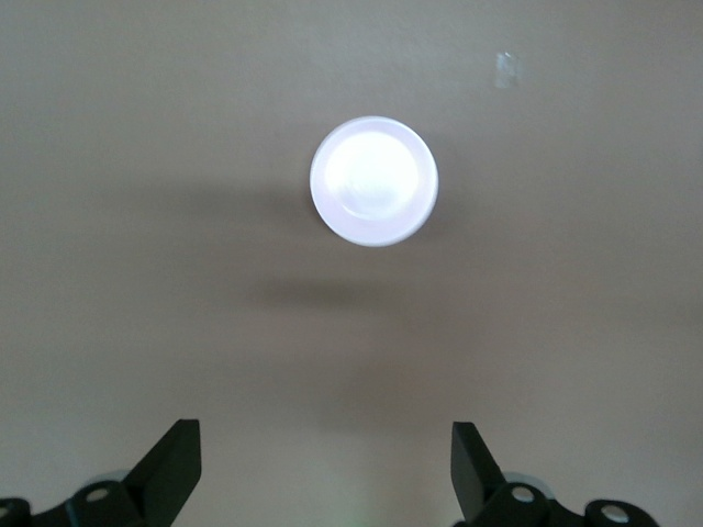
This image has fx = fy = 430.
Not the length, the width: how wide is the white bowl? -> 0.120 metres
What distance separates the white bowl from the camera? -> 0.439 metres
